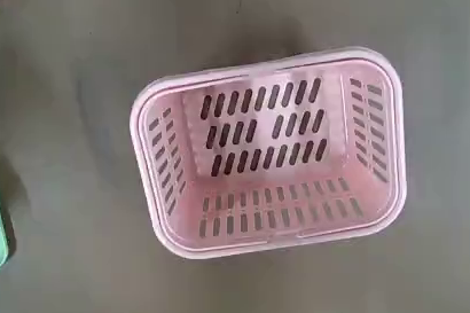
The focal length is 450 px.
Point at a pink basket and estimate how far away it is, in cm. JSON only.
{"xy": [274, 154], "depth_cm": 61.3}
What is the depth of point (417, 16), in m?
0.56
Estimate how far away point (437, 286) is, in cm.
67.4
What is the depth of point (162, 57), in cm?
57.7
